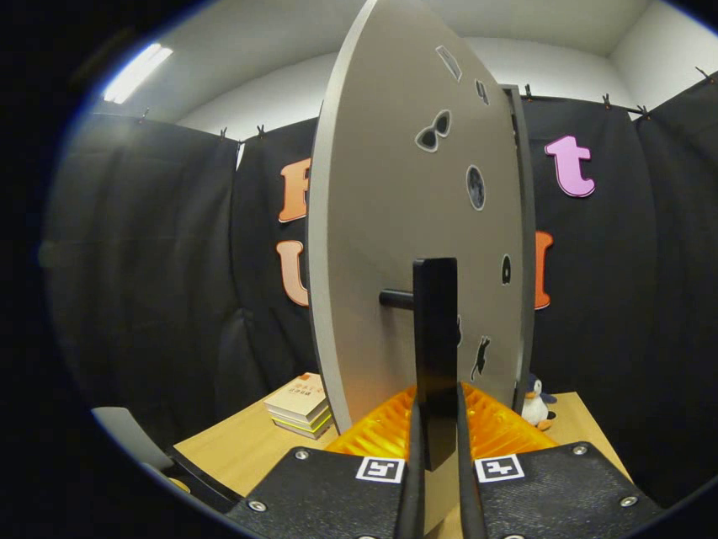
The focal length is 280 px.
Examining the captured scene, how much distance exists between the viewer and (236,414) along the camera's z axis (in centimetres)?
73.8

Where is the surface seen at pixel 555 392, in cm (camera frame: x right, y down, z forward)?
(65.6, 51.8, 69.6)

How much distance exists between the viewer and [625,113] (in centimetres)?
49.7

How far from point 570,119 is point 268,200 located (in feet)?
4.09

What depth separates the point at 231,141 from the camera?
1.18m

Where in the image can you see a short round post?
[396,299]

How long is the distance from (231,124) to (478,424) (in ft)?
6.11

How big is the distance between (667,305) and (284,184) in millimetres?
1551

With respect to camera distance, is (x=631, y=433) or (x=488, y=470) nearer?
(x=488, y=470)

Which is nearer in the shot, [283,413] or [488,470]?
[488,470]

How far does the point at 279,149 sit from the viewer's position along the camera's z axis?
111.6 centimetres

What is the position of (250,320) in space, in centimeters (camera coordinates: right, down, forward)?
(-49.2, 24.6, 113.7)

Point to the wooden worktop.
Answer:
(245, 455)

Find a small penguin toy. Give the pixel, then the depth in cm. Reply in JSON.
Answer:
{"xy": [536, 406], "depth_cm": 48.0}

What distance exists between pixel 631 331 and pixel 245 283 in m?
1.52

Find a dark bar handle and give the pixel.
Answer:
[435, 354]

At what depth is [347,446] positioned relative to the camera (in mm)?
85

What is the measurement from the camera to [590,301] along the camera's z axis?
2.114 feet

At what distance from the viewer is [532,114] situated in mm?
690

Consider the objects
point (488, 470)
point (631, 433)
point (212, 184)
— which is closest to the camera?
point (488, 470)

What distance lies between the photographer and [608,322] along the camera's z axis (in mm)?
610
